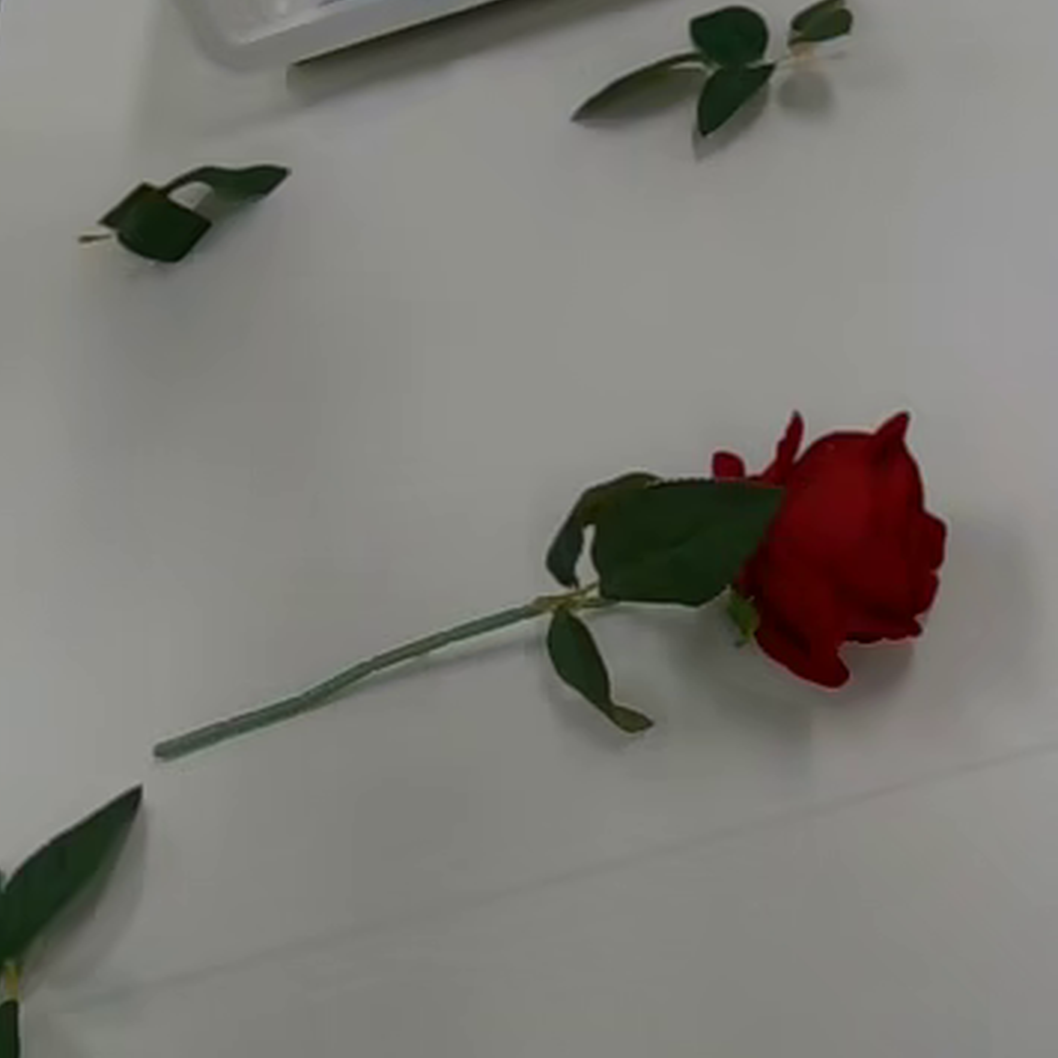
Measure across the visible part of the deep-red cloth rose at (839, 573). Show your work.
Actual size ≈ 8.4 cm
Endpoints: (821, 682), (863, 432)
Size in the image = √((863 − 821)² + (682 − 432)²) = 254 px
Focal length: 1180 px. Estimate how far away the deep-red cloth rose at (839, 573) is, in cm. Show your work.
Depth = focal length × actual size ÷ size in the image = 1180 × 8.4 ÷ 254 = 39.0 cm
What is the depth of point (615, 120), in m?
0.597
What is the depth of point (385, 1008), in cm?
39.0
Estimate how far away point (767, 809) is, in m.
0.391
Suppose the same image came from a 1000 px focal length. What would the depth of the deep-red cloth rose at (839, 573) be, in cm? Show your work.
Depth = focal length × actual size ÷ size in the image = 1000 × 8.4 ÷ 254 = 33.1 cm
